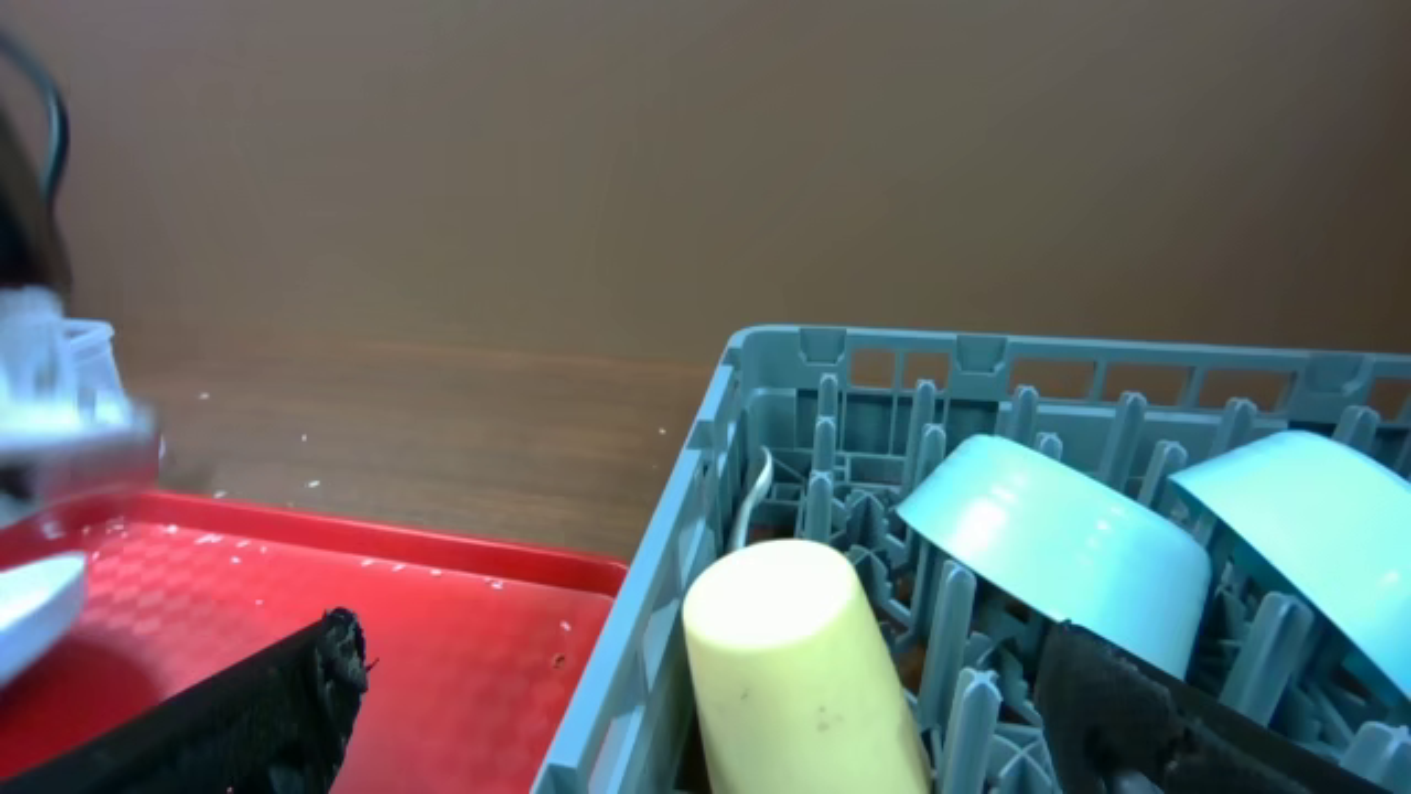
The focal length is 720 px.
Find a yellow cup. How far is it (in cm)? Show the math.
Pixel: (801, 702)
Edge pixels: (694, 694), (890, 659)
Size in the image = sqrt((890 - 694)^2 + (694 - 659)^2) = 199 px
Actual size: about 6.2 cm
Depth = focal length * actual size / size in the image = 720 * 6.2 / 199 = 22.4 cm
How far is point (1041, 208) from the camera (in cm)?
54.4
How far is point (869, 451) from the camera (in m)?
0.473
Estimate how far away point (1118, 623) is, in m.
0.231
